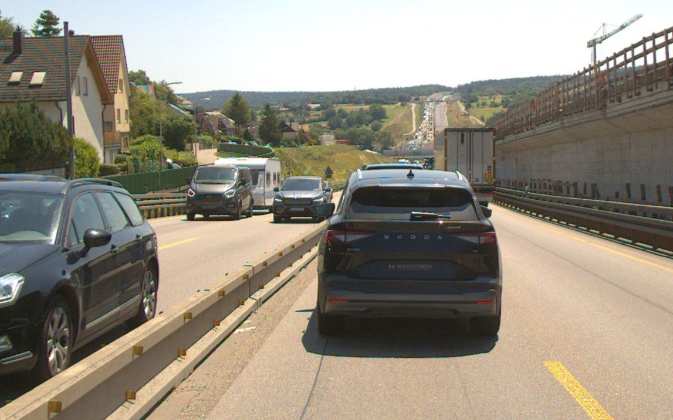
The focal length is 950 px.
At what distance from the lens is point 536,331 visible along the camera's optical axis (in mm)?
9559

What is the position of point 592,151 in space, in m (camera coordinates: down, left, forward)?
(-2.71, -12.48, 45.37)

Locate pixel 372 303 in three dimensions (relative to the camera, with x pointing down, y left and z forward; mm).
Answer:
(782, -321, 8376)

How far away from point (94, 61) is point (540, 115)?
35.2 m

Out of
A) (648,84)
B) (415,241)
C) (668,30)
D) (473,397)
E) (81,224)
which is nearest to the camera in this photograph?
(473,397)

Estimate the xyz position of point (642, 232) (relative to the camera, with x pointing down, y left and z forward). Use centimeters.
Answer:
(60, -830, 2528)

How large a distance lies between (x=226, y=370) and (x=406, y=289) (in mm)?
1706

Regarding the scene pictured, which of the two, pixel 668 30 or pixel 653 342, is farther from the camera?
pixel 668 30

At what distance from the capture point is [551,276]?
15.0 meters

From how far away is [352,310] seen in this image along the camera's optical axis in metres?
8.38

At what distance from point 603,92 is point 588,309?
28458 mm

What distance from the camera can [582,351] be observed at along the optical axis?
335 inches

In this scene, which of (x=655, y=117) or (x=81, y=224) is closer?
(x=81, y=224)

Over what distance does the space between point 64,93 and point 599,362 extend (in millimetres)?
60997

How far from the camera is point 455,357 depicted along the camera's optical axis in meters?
8.31

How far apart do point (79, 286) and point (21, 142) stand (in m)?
42.3

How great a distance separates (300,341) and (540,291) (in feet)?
16.7

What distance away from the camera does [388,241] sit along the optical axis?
841 cm

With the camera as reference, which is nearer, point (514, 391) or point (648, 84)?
point (514, 391)

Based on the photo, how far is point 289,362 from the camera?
8039mm

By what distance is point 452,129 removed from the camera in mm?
47582

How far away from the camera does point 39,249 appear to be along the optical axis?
25.7ft

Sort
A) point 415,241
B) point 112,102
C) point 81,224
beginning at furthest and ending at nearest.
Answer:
point 112,102 > point 81,224 > point 415,241
